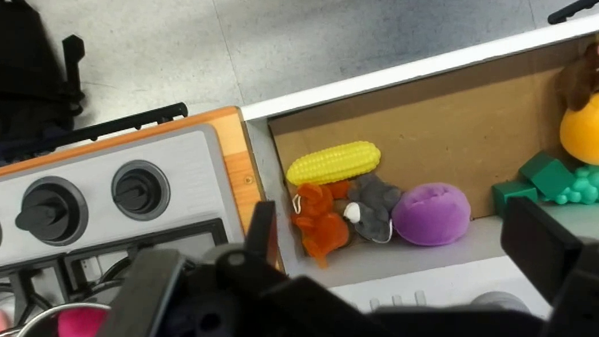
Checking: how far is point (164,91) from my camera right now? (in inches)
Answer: Around 36.5 in.
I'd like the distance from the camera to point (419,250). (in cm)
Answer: Maybe 36.4 cm.
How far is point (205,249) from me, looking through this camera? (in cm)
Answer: Its depth is about 33.1 cm.
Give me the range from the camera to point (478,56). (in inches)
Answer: Around 12.9 in.
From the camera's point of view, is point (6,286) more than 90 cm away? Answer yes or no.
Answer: no
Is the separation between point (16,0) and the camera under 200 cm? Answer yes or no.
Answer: yes
